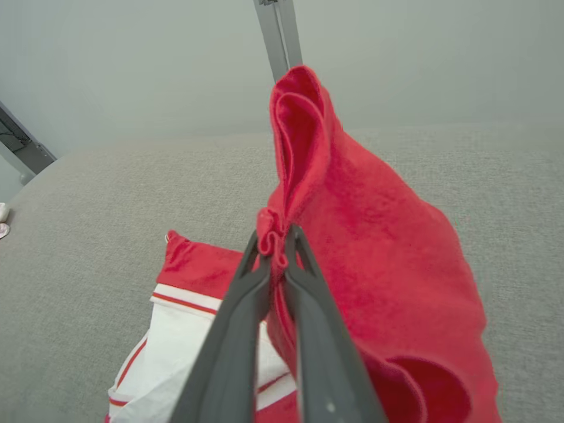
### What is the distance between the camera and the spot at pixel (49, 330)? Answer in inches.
11.4 inches

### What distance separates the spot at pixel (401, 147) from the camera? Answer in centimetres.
35.8 centimetres

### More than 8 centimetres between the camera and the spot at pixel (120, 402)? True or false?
true

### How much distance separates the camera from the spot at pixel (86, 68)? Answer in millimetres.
772 millimetres

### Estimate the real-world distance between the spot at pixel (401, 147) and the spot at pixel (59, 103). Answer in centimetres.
106.2 centimetres

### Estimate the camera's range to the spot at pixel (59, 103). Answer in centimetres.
89.3 centimetres

